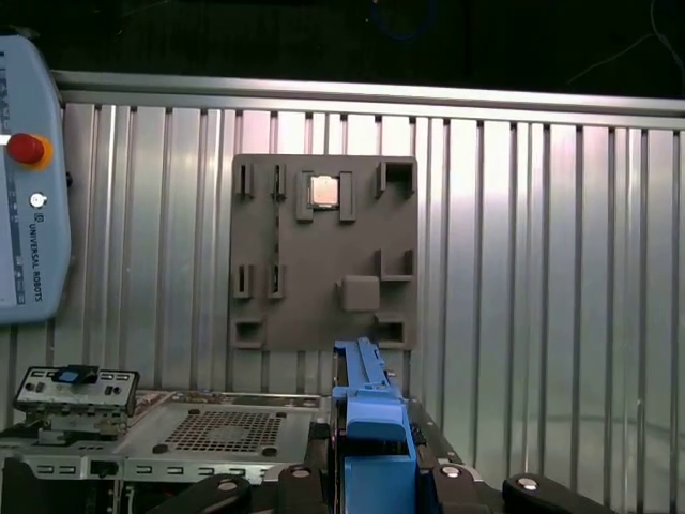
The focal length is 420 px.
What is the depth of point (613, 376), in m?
0.487
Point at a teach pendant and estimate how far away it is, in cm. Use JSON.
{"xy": [32, 182], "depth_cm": 42.7}
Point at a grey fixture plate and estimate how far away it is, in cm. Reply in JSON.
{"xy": [321, 301], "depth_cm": 46.6}
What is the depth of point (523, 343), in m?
0.484
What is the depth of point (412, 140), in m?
0.488
